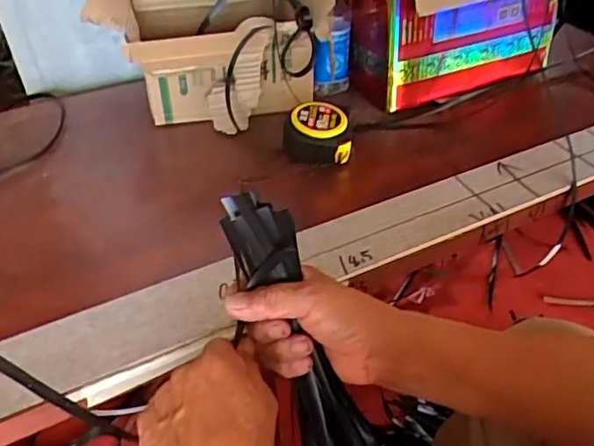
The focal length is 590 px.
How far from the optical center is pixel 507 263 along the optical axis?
122.4cm

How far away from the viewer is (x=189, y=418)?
345 millimetres

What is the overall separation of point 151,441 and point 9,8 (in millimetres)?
735

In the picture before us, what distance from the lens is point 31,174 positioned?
2.377ft

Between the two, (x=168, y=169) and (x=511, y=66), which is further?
(x=511, y=66)

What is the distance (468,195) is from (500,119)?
0.185 m

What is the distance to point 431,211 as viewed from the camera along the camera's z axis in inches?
25.63

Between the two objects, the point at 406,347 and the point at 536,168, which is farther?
the point at 536,168

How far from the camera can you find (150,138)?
2.511ft

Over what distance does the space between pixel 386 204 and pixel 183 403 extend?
36.8 cm

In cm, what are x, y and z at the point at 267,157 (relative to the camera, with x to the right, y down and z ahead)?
(-3.7, -8.1, 73.1)

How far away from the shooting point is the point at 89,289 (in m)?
0.560

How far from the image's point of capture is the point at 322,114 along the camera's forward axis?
711mm

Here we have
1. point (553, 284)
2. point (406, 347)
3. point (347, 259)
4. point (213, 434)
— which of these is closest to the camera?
point (213, 434)

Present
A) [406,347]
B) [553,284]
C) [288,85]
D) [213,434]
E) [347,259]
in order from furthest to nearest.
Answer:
[553,284]
[288,85]
[347,259]
[406,347]
[213,434]

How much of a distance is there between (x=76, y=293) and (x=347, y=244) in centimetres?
27.0

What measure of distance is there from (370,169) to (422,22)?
0.200m

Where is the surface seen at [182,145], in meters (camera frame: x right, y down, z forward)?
(-0.148, -0.100, 0.758)

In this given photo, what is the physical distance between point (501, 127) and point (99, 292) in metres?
0.549

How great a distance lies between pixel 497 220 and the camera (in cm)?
64.3

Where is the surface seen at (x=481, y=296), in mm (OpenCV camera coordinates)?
(371, 148, 1185)

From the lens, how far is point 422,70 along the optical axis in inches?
31.18

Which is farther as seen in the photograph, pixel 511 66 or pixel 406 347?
pixel 511 66
